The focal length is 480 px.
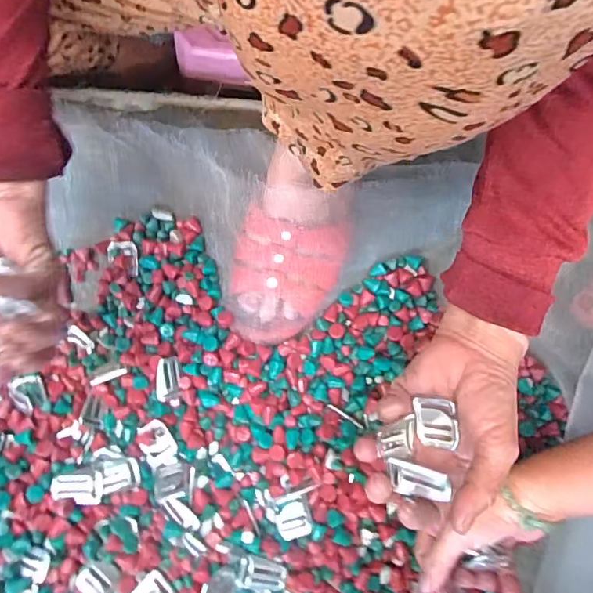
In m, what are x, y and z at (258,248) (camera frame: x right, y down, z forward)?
(-0.035, -0.043, 0.434)

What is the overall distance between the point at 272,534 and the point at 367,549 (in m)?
0.083

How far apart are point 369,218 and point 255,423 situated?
0.218 m

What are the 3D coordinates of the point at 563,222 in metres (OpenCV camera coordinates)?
(0.159, -0.044, 0.286)

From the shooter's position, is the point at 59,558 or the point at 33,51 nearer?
the point at 33,51

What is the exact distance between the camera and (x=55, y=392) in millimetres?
447

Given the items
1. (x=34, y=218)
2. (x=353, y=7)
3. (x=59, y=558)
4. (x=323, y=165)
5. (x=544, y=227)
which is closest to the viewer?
(x=353, y=7)

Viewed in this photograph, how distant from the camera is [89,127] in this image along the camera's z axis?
483 millimetres

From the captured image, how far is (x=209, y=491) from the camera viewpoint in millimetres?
421

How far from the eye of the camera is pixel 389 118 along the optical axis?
0.524ft

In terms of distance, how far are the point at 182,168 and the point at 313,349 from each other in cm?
21.8

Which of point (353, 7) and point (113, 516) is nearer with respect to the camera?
point (353, 7)

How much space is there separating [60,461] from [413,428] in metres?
0.308

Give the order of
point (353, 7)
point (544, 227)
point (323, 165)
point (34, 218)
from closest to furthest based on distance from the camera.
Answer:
point (353, 7), point (323, 165), point (544, 227), point (34, 218)

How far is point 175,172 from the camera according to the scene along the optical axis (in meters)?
0.471

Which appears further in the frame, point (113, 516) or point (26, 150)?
point (113, 516)

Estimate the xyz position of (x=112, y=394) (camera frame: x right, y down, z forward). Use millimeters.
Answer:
(-174, 92, 449)

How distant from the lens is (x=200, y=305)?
1.484ft

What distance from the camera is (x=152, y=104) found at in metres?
0.496

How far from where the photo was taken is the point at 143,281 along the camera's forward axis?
466mm

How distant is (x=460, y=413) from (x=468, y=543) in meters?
0.117

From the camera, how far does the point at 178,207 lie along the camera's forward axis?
474mm

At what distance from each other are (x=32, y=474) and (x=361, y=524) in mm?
289
